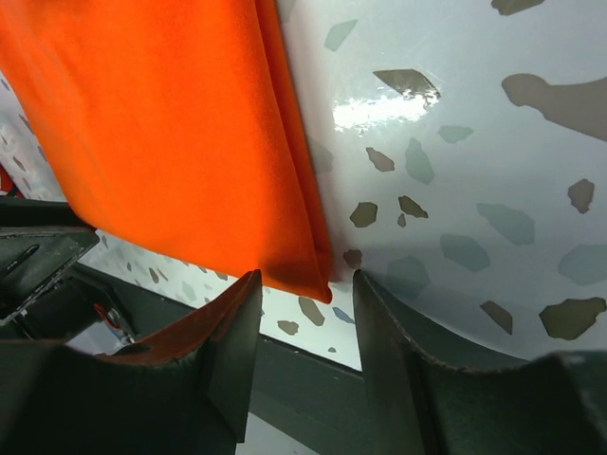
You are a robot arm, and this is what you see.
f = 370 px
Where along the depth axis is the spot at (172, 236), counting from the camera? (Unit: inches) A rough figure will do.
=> Roughly 7 inches.
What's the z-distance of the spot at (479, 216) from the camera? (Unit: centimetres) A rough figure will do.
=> Looks like 10 centimetres.
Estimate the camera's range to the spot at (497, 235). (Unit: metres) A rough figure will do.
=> Roughly 0.10 metres from the viewpoint.
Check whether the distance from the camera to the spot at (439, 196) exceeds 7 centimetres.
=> Yes.
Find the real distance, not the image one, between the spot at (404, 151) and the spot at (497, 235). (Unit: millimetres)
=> About 35 millimetres.
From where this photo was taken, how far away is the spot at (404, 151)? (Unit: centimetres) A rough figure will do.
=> Looks like 11 centimetres.
